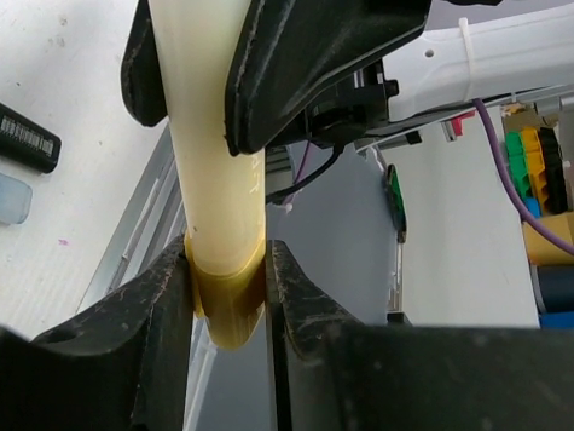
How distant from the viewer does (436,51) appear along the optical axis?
1.257 feet

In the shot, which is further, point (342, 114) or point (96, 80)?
point (342, 114)

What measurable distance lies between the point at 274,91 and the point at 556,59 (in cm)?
36.3

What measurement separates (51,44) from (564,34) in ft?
1.193

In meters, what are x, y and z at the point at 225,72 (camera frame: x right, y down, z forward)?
(-0.010, -0.024, 0.079)

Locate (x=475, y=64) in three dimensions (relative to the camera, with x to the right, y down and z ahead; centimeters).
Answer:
(14.7, -11.8, 37.8)

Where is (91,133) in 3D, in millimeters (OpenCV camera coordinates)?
(-128, -53, 298)

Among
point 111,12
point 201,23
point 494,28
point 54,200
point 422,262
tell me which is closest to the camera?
point 201,23

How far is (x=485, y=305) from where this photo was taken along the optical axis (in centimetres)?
218.7

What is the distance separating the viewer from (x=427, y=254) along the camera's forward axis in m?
2.395

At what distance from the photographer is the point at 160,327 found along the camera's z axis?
0.285 ft

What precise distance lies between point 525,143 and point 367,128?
103.89 inches

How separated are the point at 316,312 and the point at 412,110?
0.345m

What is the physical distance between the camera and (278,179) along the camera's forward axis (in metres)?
0.522

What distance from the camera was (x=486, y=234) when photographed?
2334 mm

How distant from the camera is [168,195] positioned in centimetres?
36.8

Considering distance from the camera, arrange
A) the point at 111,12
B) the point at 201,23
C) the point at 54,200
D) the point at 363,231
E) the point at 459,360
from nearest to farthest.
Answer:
the point at 459,360 < the point at 201,23 < the point at 54,200 < the point at 111,12 < the point at 363,231

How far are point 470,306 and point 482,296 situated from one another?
7.3 centimetres

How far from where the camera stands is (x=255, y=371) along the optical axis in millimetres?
431

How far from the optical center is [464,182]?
2499 millimetres

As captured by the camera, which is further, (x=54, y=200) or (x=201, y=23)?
(x=54, y=200)

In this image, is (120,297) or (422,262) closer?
(120,297)

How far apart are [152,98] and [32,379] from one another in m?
0.055
